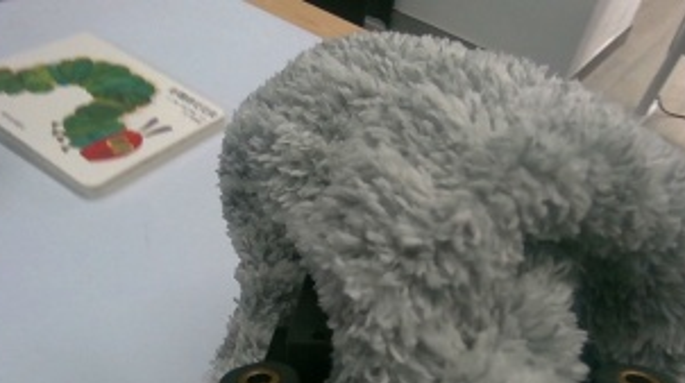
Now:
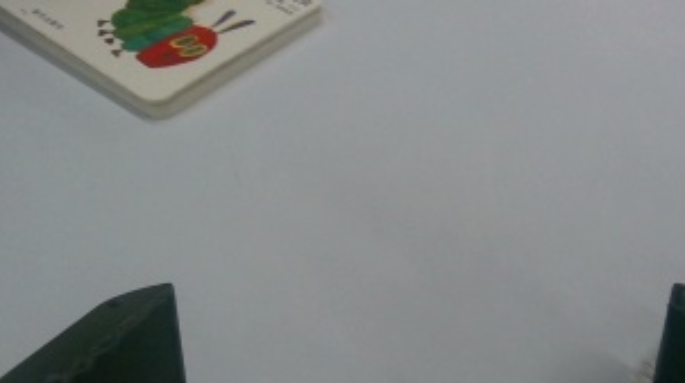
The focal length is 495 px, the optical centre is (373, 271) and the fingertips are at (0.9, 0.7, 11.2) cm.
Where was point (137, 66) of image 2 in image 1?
[80, 160]
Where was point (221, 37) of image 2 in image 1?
[145, 139]
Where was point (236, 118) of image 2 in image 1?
[151, 200]
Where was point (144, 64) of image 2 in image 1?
[85, 158]
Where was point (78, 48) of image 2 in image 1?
[36, 145]
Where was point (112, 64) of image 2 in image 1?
[61, 158]
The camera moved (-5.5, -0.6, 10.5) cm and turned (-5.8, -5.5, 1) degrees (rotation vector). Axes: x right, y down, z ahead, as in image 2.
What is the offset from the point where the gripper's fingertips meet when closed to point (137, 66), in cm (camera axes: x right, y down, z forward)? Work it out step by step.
Match in image 1: (80, 160)
Lens distortion: small
With the camera's turn undone = (80, 160) rotated by (5.8, 5.5, -1) degrees = (132, 118)
Disparity in y = 118 - 66 = 52 px
Pixels from centre = 118 - 271 = -153 px
Depth = (focal length × move down - pixels from centre × move ahead) / disparity = (495 × (-0.6) - (-153) × 10.5) / 52 = (-297 - (-1606.5)) / 52 = 1309.5 / 52 = 25.2 cm
Right of the camera = (x - centre x) × depth / focal length = (137 - 373) × 25.2 / 495 = -12.0 cm
Down from the camera = (y - centre y) × depth / focal length = (66 - 271) × 25.2 / 495 = -10.4 cm
From the fingertips = (right, down, depth) - fingertips = (-12.0, -10.4, 25.2) - (0.9, 0.7, 11.2) = (-12.9, -11.1, 14.0) cm
Between the fingers? no
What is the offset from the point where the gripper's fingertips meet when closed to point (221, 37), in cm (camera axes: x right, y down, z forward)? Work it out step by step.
Match in image 1: (145, 139)
Lens distortion: small
With the camera's turn undone = (145, 139) rotated by (5.8, 5.5, -1) degrees = (192, 94)
Disparity in y = 94 - 37 = 57 px
Pixels from centre = 94 - 271 = -177 px
Depth = (focal length × move down - pixels from centre × move ahead) / disparity = (495 × (-0.6) - (-177) × 10.5) / 57 = (-297 - (-1858.5)) / 57 = 1561.5 / 57 = 27.4 cm
Right of the camera ≈ -8.5 cm
Down from the camera ≈ -13.1 cm
From the fingertips = (right, down, depth) - fingertips = (-8.5, -13.1, 27.4) - (0.9, 0.7, 11.2) = (-9.4, -13.8, 16.2) cm
Between the fingers? no
